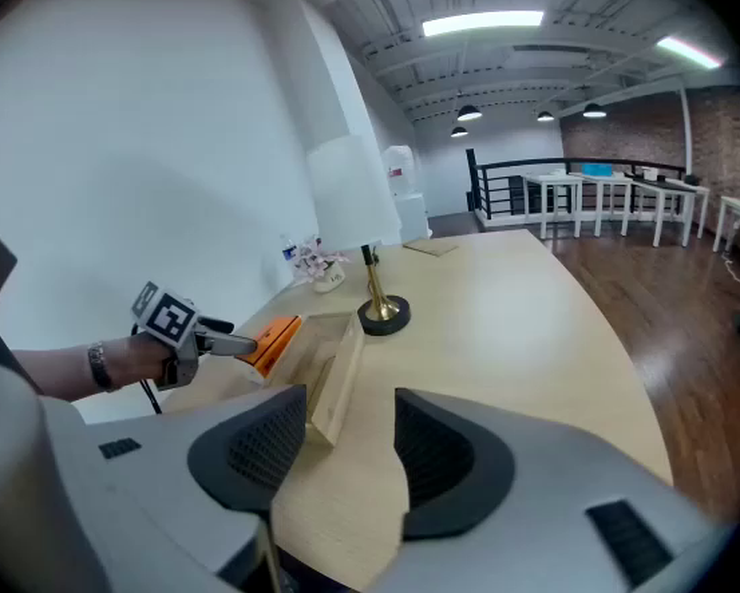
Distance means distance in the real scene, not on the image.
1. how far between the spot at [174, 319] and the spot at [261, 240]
around 61 centimetres
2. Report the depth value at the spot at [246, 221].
around 65 centimetres
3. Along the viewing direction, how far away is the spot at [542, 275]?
around 43 centimetres
